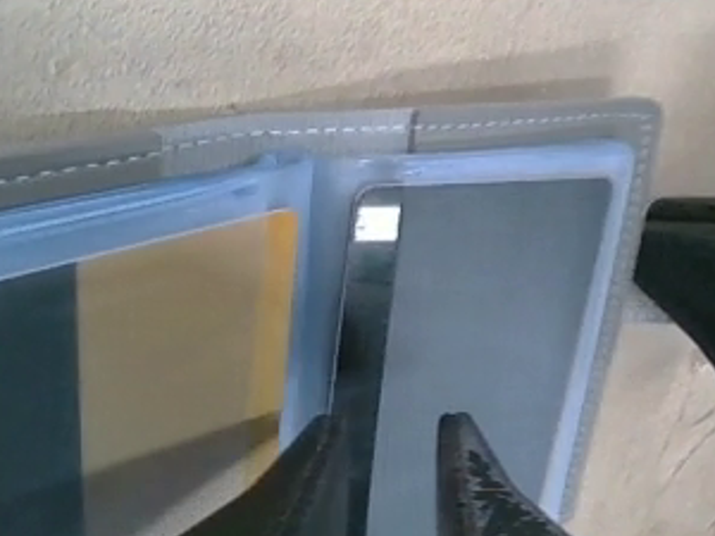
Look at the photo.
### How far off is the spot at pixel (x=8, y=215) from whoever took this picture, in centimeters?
Estimated at 11.3 centimeters.

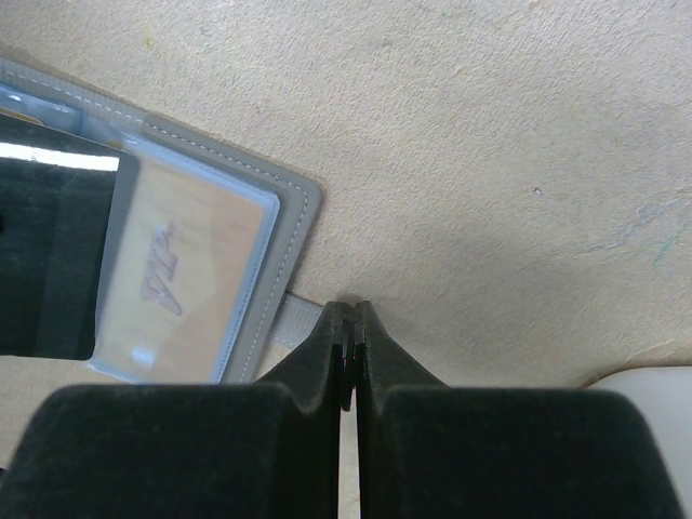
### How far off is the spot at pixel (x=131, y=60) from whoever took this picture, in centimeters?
Estimated at 12.3 centimeters.

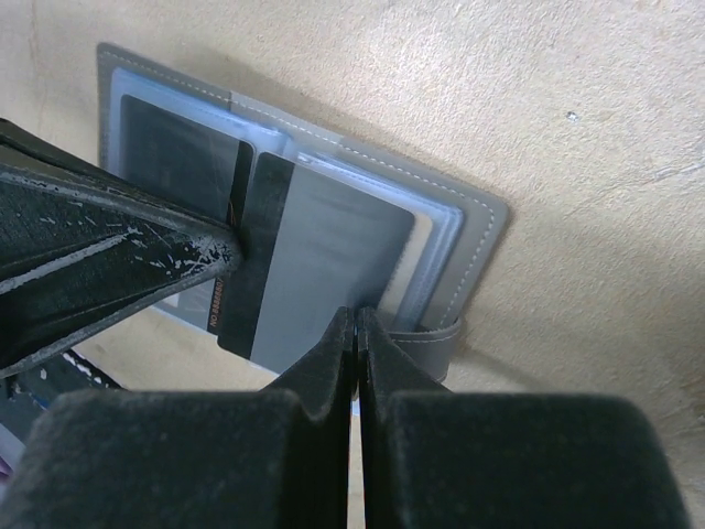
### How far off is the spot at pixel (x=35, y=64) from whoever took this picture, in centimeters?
Estimated at 21.7 centimeters.

